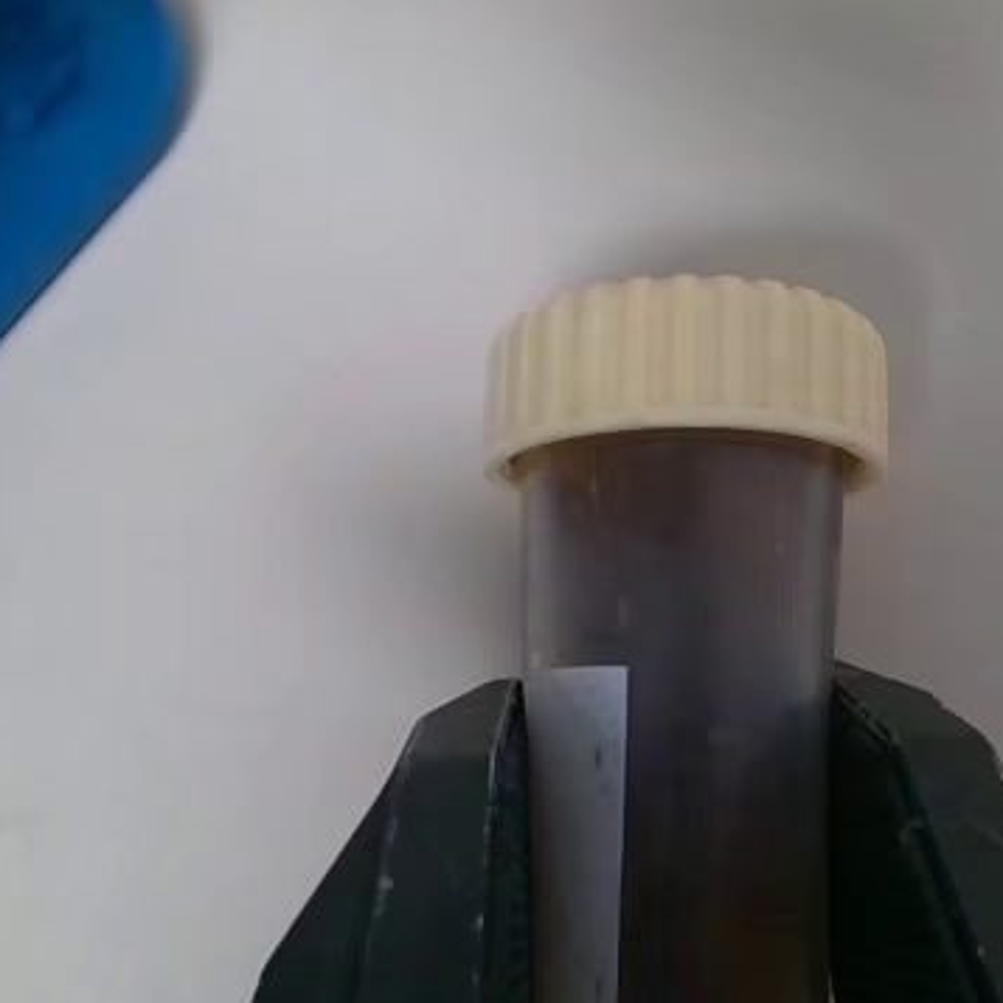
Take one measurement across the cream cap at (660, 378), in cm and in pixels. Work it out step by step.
True span ≈ 3.1 cm
Edges: (490, 376), (886, 382)
Span in the image = √((886 - 490)² + (382 - 376)²) = 396 px
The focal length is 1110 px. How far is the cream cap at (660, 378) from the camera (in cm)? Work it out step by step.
Distance from the camera = focal length · true span / span in the image = 1110 · 3.1 / 396 = 8.7 cm
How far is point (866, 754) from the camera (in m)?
0.080
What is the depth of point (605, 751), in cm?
8.0
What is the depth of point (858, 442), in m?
0.084
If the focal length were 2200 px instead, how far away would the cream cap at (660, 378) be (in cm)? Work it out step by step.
Distance from the camera = focal length · true span / span in the image = 2200 · 3.1 / 396 = 17.2 cm
